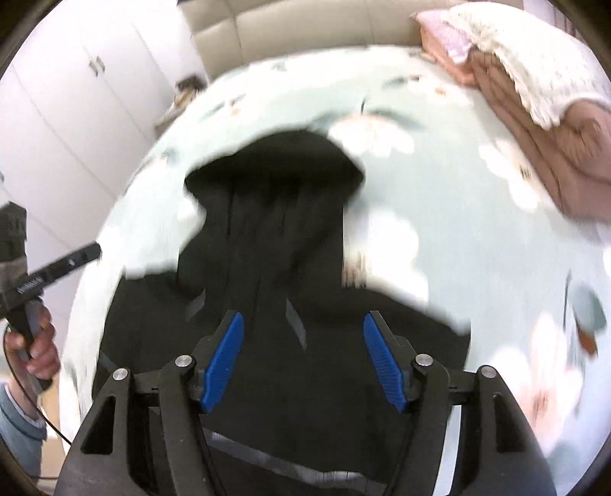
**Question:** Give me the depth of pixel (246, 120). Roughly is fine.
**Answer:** About 52 centimetres.

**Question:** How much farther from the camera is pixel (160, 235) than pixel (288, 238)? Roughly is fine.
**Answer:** Pixel (160, 235) is 11 centimetres farther back.

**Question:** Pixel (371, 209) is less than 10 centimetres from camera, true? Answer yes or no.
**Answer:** no

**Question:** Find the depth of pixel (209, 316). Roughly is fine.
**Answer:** Roughly 25 centimetres from the viewpoint.

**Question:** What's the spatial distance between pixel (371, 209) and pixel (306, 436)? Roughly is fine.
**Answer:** Around 27 centimetres, point to point.

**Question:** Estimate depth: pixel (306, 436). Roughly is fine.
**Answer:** That's 16 centimetres.

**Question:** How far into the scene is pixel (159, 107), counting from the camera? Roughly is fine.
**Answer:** 119 centimetres, roughly.

